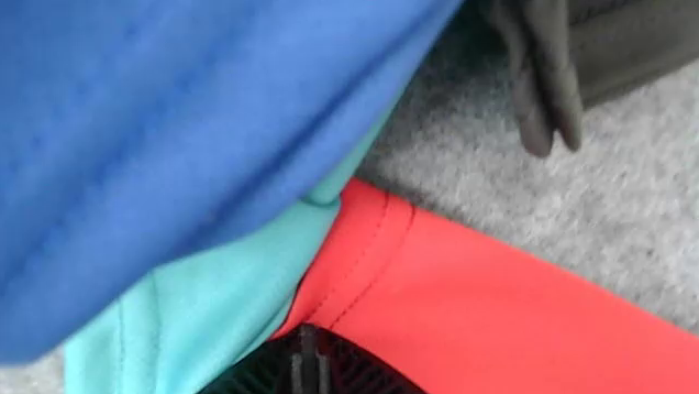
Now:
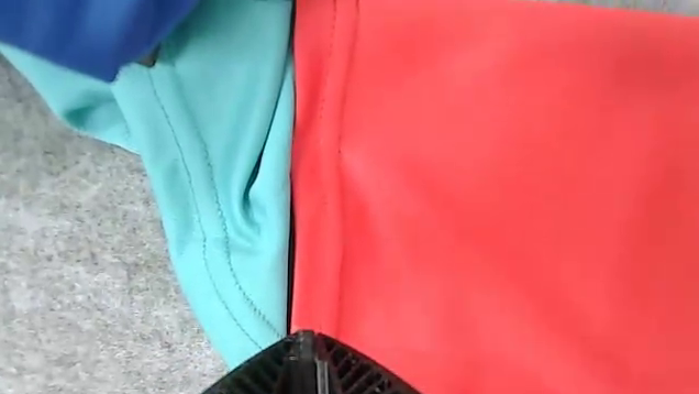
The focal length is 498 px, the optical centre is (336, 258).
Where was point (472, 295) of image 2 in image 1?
out of view
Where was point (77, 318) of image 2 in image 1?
out of view
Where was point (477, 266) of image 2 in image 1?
out of view
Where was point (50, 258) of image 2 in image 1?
out of view
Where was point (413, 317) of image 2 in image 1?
out of view
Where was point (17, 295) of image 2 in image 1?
out of view
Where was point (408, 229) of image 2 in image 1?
out of view
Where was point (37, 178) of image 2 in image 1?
out of view
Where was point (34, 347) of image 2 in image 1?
out of view
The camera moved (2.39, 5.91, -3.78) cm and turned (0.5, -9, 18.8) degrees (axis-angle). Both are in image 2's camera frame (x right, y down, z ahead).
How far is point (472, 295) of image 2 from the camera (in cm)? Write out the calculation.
Same point in image 1: out of view, so can't triangulate
Estimated depth ≈ 16.7 cm
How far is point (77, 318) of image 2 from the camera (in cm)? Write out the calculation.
Same point in image 1: out of view, so can't triangulate
Estimated depth ≈ 18.4 cm
